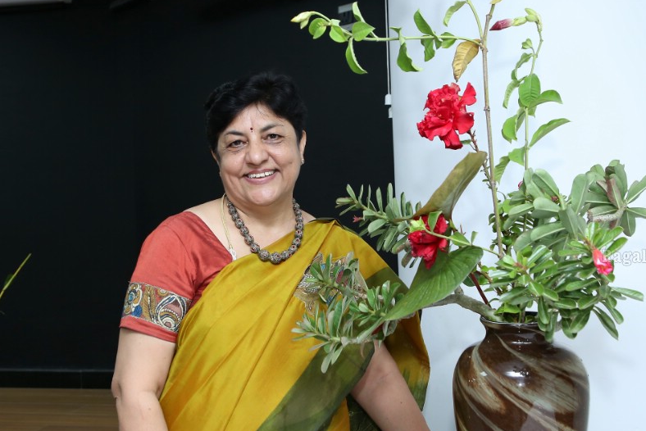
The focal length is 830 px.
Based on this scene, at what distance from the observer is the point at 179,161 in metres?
5.45

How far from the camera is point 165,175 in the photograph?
218 inches

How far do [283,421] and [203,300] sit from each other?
27 cm

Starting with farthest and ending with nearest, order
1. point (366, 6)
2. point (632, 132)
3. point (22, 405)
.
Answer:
point (22, 405) → point (366, 6) → point (632, 132)

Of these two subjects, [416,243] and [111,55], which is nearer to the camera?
[416,243]

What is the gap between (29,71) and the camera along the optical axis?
235 inches

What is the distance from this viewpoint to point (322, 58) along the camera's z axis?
4616 millimetres

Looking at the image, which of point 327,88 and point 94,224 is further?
point 94,224

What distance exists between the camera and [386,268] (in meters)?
1.62

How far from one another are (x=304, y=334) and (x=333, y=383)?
0.39m

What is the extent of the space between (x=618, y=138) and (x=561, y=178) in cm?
11

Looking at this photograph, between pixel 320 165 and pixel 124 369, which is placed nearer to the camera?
pixel 124 369

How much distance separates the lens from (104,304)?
19.1ft

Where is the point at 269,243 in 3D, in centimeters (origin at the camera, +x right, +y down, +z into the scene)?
(-11, 6, 167)

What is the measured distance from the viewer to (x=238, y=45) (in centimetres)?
506

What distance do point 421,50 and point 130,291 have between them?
27.7 inches

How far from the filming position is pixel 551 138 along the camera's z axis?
142cm

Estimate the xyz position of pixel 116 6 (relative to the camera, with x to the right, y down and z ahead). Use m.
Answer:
(-1.37, -1.39, 5.56)

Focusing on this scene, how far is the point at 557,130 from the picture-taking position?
141cm

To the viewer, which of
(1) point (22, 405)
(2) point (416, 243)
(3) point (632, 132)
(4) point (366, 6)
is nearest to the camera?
(2) point (416, 243)

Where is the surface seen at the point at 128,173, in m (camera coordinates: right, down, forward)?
(-1.35, -0.29, 5.81)

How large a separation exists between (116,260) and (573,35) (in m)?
4.84

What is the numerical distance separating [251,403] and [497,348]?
0.58m
